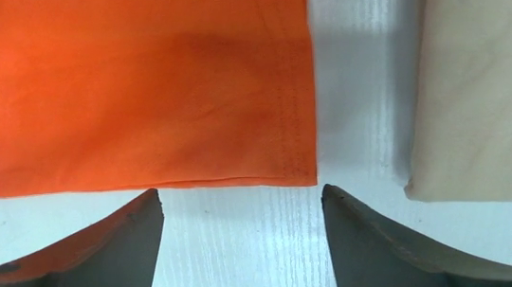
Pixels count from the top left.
Input: sideways move needed to align with the cloth at [129, 52], in centimeters?
Output: 5.0 centimetres left.
Input: Would the gripper still be short of the cloth at [129, 52] after advancing 8 centimetres in the direction it points?
Output: No.
